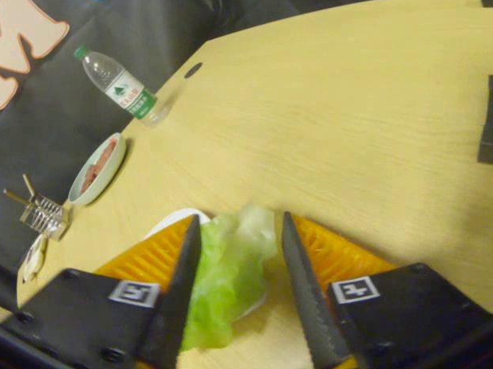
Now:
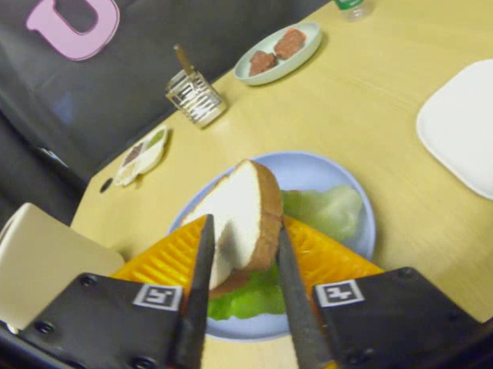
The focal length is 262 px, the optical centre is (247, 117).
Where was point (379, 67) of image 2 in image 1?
[139, 197]
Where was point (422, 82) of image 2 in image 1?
[156, 221]
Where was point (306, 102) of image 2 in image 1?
[98, 231]
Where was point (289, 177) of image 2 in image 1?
hidden
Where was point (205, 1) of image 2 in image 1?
[50, 111]
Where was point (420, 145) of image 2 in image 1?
hidden
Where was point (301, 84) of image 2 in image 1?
[100, 210]
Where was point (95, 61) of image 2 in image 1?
out of view
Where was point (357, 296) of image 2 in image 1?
on the gripper
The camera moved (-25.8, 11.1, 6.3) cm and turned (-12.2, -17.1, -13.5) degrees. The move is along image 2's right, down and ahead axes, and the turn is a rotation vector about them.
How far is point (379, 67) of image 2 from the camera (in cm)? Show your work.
Match in image 1: (139, 197)
Lens distortion: too large to triangulate
Depth by eye ~ 33.9 cm
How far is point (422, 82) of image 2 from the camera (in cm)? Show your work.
Match in image 1: (156, 221)
Lens distortion: too large to triangulate
Depth by eye ~ 26.7 cm
